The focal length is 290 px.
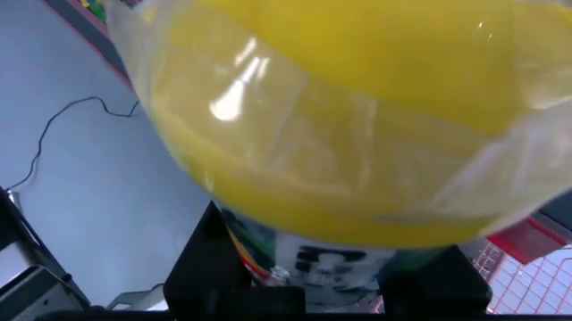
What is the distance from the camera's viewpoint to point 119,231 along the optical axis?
1253 mm

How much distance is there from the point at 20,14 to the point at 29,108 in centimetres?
77.1

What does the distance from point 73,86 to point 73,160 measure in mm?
456

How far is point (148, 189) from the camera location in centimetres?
130.4

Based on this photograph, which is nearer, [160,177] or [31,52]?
[160,177]

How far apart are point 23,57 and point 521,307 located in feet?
7.927

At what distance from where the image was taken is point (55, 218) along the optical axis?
130.9 centimetres

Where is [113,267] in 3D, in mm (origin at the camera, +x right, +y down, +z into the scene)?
(-692, 439, 1198)

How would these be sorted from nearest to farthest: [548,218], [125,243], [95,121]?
[548,218]
[125,243]
[95,121]

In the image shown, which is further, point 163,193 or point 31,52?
point 31,52

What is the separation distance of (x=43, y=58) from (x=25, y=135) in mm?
511

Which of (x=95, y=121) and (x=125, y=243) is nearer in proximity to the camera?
(x=125, y=243)

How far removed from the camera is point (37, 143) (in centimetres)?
147.9

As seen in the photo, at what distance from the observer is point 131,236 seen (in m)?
1.237

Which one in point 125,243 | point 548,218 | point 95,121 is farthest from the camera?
point 95,121

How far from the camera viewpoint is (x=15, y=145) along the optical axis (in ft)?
4.858

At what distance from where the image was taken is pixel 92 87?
1.568 metres

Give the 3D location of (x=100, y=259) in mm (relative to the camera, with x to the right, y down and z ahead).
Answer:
(-758, 416, 1216)

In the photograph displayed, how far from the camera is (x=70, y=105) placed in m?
1.557

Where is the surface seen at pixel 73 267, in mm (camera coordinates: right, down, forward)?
(-862, 446, 1206)

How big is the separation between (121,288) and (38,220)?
53.5cm

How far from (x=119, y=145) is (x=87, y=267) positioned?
1.808 ft

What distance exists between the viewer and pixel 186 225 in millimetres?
1217
